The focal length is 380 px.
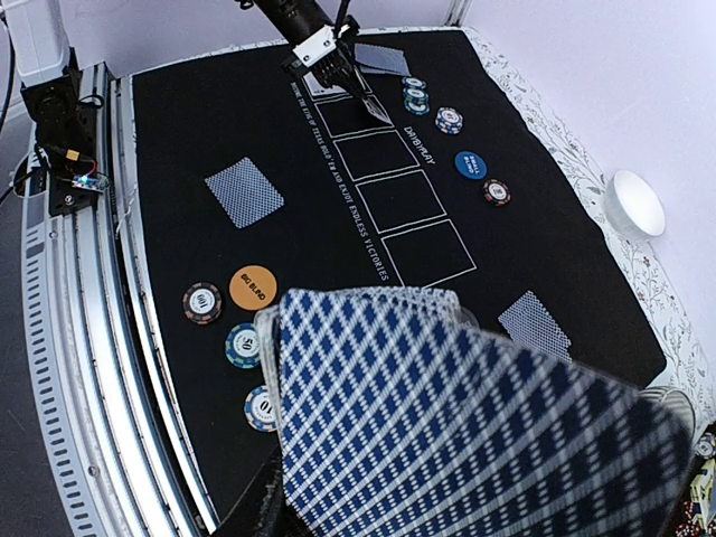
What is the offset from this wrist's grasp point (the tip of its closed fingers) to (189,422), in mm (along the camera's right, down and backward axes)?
(-159, 92, -216)

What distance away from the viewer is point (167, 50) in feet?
1.772

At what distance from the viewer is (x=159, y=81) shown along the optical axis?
47.8cm

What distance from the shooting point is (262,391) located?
319 mm

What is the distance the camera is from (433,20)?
73.3 centimetres

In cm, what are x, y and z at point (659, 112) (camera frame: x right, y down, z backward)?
(46.0, -23.6, -42.7)

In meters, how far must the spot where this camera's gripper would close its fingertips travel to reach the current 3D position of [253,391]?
0.251

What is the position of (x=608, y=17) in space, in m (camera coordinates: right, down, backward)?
(0.400, -0.402, -0.433)

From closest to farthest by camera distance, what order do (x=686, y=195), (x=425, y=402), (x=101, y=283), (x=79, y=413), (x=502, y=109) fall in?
1. (x=425, y=402)
2. (x=79, y=413)
3. (x=101, y=283)
4. (x=686, y=195)
5. (x=502, y=109)

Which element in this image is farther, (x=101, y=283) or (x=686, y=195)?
(x=686, y=195)

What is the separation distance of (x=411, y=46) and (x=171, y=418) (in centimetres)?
67.6

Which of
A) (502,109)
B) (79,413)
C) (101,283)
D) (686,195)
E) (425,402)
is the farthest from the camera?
(502,109)

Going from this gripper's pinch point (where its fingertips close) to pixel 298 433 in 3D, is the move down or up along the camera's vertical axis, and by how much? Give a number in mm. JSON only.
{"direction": "up", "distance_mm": 24}

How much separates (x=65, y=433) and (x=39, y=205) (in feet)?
0.942

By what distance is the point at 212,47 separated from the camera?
577 millimetres

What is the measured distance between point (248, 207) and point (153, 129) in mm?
196

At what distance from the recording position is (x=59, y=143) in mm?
344

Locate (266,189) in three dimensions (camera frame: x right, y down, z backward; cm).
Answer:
(-10.8, -8.8, -42.5)

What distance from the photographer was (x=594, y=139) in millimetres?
562

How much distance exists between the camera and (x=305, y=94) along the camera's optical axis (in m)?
0.509

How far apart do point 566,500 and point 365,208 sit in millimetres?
416

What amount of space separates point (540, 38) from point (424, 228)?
0.482 metres

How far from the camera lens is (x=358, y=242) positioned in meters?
0.420

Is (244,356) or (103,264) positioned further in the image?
(103,264)

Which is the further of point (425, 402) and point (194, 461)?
point (194, 461)

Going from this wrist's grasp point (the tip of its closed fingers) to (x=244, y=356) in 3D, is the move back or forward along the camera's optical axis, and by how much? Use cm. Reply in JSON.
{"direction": "forward", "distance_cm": 24.0}

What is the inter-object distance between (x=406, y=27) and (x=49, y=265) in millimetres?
724
